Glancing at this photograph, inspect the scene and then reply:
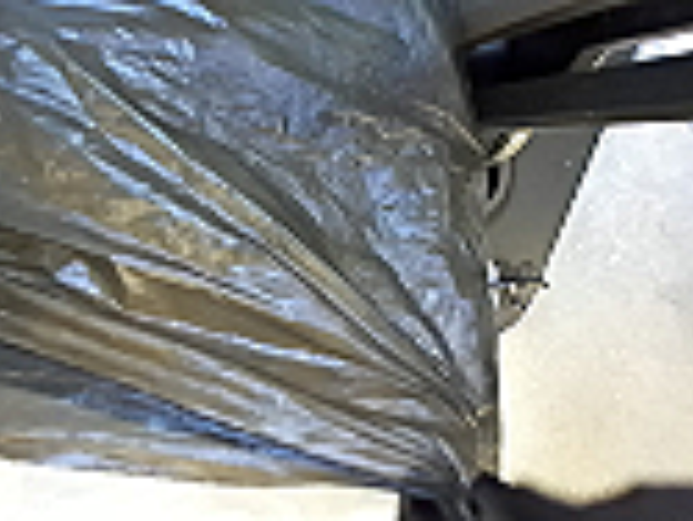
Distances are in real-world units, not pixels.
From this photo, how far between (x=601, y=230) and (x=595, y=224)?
0.074 ft

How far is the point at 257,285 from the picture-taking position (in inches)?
4.88

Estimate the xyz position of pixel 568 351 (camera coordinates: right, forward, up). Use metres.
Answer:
(0.482, 1.085, -0.199)

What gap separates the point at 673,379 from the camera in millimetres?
1254

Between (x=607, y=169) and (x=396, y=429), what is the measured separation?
1.04 metres

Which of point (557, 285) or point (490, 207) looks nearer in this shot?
point (490, 207)

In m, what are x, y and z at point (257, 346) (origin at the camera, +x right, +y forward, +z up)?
(-0.022, 0.123, -0.021)

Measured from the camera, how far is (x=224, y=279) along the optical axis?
12.3 centimetres

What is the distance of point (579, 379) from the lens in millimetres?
1117

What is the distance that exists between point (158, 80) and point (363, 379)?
0.296 ft

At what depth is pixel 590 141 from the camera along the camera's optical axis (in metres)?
0.56

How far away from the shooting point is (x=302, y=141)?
139 millimetres

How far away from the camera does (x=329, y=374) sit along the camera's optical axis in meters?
0.12

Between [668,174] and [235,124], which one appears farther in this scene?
[668,174]

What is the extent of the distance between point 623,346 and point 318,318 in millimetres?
1226

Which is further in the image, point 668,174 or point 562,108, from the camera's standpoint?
point 668,174

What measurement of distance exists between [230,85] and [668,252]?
1.26 meters

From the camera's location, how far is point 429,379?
5.09 inches

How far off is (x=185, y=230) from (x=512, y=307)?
48.2cm

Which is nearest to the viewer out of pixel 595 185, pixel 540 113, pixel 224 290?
pixel 224 290

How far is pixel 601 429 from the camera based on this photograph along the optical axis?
118.8 centimetres

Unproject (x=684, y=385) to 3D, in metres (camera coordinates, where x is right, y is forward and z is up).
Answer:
(0.871, 1.279, -0.322)

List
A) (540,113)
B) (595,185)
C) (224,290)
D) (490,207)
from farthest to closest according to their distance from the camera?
(595,185) > (490,207) > (540,113) > (224,290)
